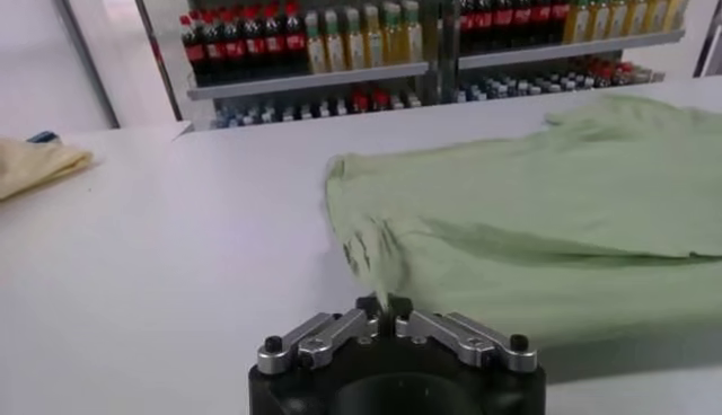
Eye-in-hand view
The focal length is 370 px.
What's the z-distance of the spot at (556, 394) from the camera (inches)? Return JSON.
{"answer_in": 7.9}
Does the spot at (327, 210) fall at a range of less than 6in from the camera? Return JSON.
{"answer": false}
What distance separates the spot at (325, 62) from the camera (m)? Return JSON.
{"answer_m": 1.371}
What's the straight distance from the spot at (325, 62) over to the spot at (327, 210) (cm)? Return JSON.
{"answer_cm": 114.0}
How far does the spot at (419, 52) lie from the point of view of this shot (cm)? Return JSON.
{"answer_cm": 137.1}
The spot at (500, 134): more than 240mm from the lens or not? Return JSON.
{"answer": true}
